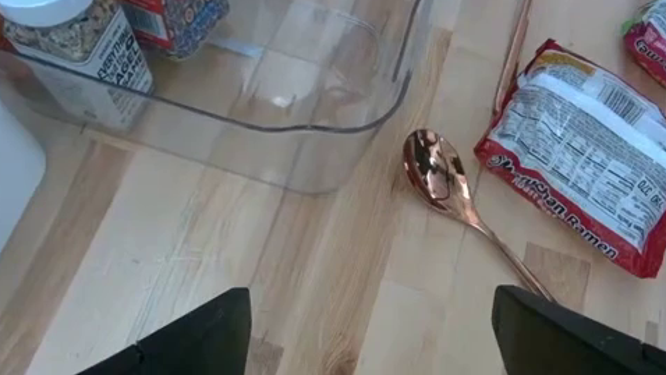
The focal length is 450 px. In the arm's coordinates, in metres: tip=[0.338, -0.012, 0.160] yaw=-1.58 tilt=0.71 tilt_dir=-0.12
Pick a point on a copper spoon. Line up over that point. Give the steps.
Copper spoon: pixel (434, 166)
Going straight down, the gripper lands at: (329, 361)
Offset right in the picture ≈ 0.064 m
Offset up in the picture ≈ 0.119 m
Picture right, in the arm's axes = (cos(yaw), sin(yaw)) = (cos(-1.58), sin(-1.58)) = (-0.009, -1.000)
Picture up, in the arm's axes = (-sin(yaw), cos(yaw)) = (1.000, -0.009)
Move = offset right · picture right + offset up · picture up = 0.064 · (-0.009, -1.000) + 0.119 · (1.000, -0.009) = (0.118, -0.065) m
New position = tip + move = (0.338, -0.012) + (0.118, -0.065) = (0.456, -0.077) m
Distance to move = √(0.118² + (-0.065)²) = 0.135 m
Lined up to begin with (within 0.02 m)? 0.135 ≥ 0.02, so no
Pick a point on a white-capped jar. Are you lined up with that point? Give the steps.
White-capped jar: pixel (67, 28)
Going straight down, the gripper lands at: (329, 361)
Offset right in the picture ≈ -0.129 m
Offset up in the picture ≈ 0.138 m
Picture right, in the arm's axes = (cos(yaw), sin(yaw)) = (cos(-1.58), sin(-1.58)) = (-0.009, -1.000)
Picture up, in the arm's axes = (-sin(yaw), cos(yaw)) = (1.000, -0.009)
Move = offset right · picture right + offset up · picture up = -0.129 · (-0.009, -1.000) + 0.138 · (1.000, -0.009) = (0.139, 0.128) m
New position = tip + move = (0.338, -0.012) + (0.139, 0.128) = (0.477, 0.116) m
Distance to move = √(0.139² + 0.128²) = 0.189 m
Lined up (within 0.02 m)? 0.189 ≥ 0.02, so no
